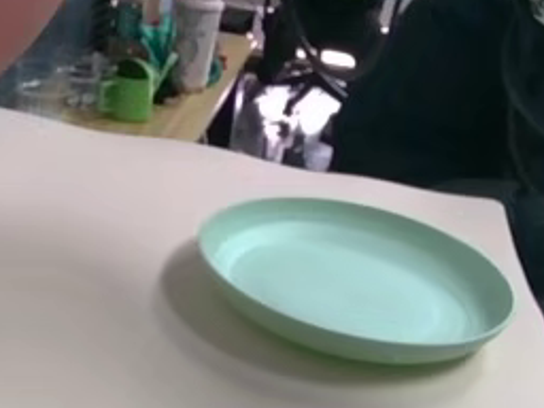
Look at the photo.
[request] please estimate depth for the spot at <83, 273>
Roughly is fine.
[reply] 48 centimetres
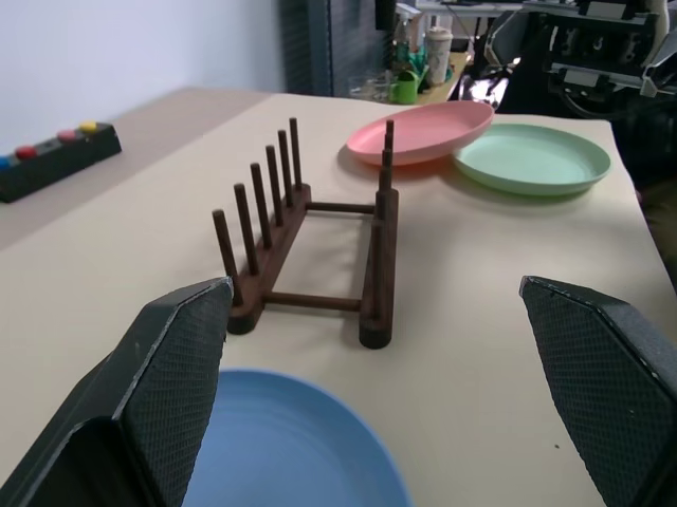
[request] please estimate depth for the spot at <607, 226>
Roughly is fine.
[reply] 40 centimetres
